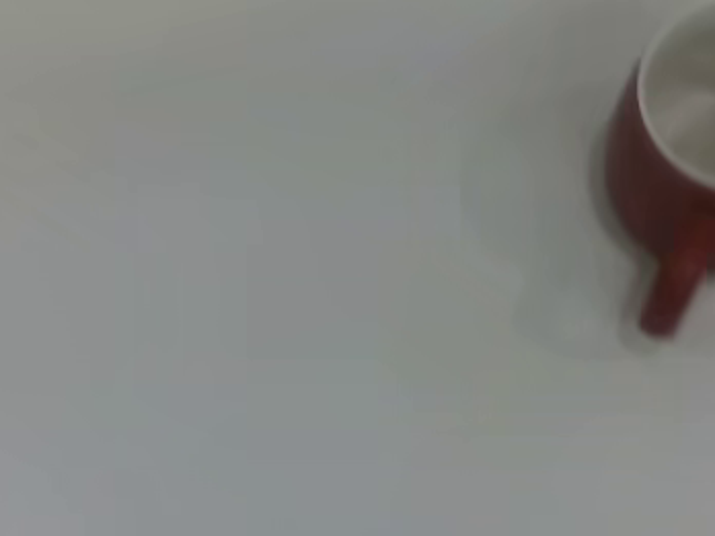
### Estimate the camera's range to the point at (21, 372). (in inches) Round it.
22 in

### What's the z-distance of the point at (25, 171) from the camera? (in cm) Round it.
58 cm

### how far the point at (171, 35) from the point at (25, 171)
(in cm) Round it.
9 cm

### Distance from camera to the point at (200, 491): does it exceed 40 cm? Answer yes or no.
yes

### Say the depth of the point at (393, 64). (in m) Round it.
0.57 m

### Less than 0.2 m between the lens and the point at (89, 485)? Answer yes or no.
no

